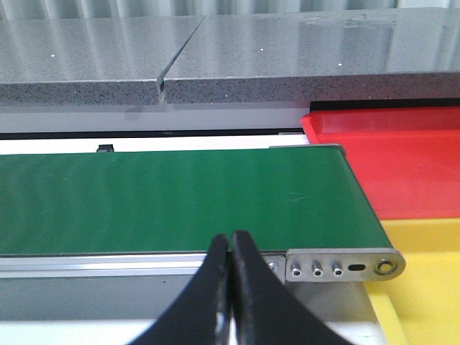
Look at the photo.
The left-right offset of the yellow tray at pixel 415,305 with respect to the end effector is 14.6 cm right.
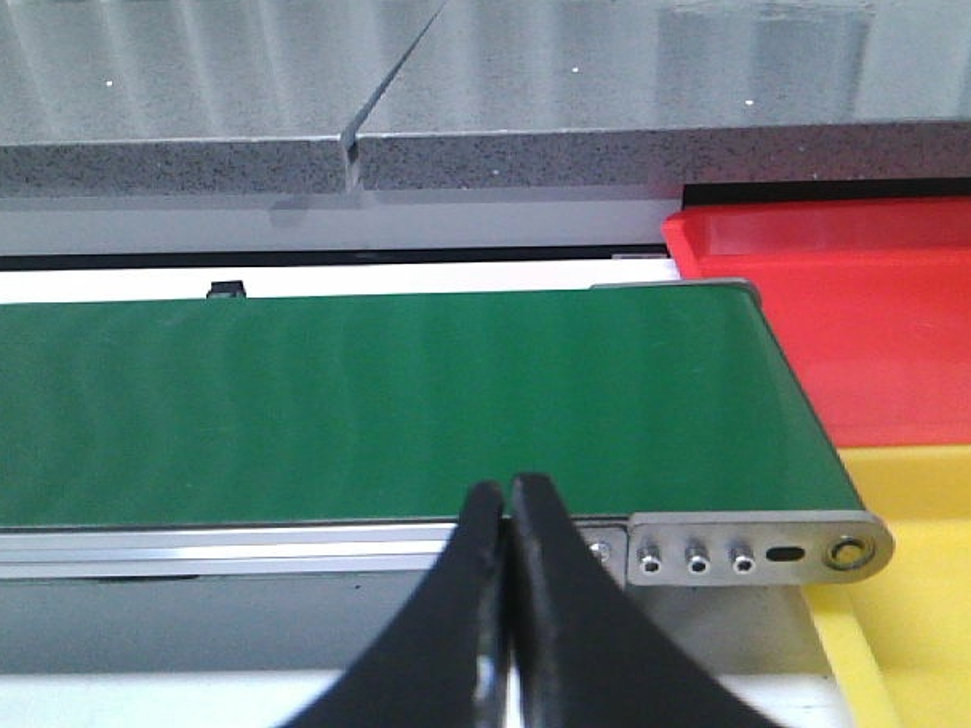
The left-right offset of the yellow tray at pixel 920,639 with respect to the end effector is 14.6 cm right.
